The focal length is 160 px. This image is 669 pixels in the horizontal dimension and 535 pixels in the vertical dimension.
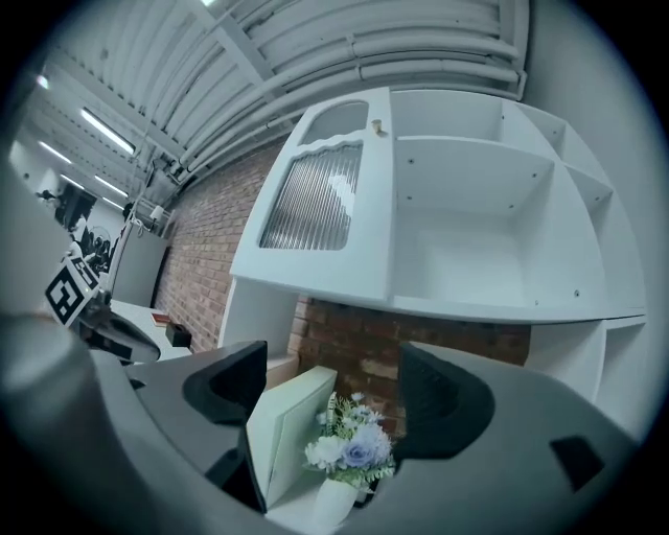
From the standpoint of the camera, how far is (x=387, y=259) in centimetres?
18.5

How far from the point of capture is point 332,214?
248mm

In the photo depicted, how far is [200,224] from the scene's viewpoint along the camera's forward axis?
3.903 ft

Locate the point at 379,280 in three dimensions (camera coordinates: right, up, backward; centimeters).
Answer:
(5.6, -1.9, -18.0)

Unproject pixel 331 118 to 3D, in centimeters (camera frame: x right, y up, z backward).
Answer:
(-0.1, 42.2, -36.2)

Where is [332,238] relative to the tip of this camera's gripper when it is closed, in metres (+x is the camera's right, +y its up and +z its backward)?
(0.008, 0.091, -0.125)

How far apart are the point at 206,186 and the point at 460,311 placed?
2.393 metres

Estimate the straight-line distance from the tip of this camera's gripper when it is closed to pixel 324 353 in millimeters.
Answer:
446

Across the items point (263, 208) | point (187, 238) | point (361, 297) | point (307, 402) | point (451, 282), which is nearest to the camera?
point (361, 297)

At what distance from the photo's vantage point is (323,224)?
24.9 centimetres

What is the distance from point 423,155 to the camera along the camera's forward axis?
0.889 ft

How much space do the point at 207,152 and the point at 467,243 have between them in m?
2.314

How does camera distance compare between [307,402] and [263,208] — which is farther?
[263,208]

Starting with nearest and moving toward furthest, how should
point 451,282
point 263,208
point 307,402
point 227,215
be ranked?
point 307,402, point 263,208, point 451,282, point 227,215

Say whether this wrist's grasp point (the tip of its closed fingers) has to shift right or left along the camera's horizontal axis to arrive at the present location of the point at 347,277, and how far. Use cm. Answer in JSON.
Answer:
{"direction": "right", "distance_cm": 2.6}

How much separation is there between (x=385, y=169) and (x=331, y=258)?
17.0 cm

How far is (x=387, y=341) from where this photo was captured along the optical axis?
429 mm

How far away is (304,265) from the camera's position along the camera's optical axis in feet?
0.738

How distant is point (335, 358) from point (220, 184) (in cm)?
180.4

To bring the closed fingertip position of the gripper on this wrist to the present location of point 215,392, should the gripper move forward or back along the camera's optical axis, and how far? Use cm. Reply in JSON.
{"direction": "back", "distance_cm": 6.7}

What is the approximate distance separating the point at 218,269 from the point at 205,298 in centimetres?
20.9

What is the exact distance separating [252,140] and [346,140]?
1.644 meters

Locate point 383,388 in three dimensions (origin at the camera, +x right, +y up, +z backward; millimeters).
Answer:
(150, -366, -387)

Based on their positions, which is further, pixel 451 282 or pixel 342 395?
pixel 342 395

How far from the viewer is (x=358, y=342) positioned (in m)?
0.458

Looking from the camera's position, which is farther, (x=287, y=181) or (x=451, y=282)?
(x=451, y=282)

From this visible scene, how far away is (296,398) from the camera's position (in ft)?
0.726
